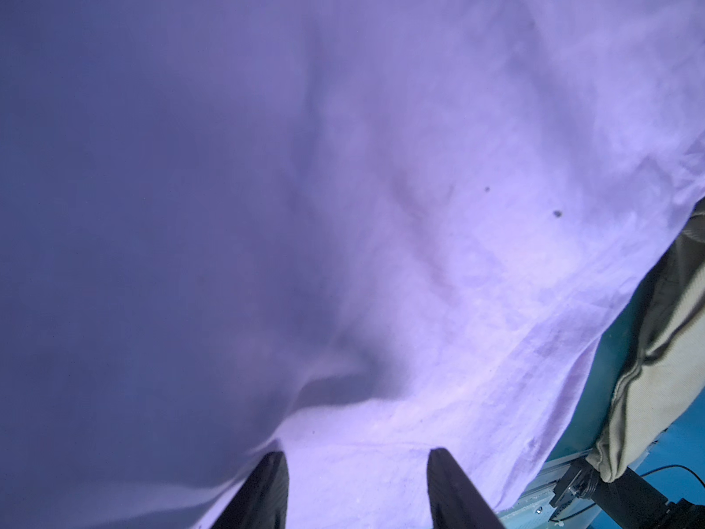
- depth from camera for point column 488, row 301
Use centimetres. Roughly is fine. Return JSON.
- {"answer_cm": 10}
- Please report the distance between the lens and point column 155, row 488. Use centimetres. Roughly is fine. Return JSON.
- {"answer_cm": 8}
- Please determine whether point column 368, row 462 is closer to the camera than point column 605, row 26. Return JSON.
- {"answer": false}
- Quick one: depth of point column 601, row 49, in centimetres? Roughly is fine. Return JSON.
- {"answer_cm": 8}
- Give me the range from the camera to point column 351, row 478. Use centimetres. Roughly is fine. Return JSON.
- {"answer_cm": 13}
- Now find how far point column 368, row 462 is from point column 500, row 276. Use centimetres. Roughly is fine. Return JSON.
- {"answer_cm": 9}
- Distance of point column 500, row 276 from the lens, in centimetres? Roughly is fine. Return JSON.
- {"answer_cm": 10}
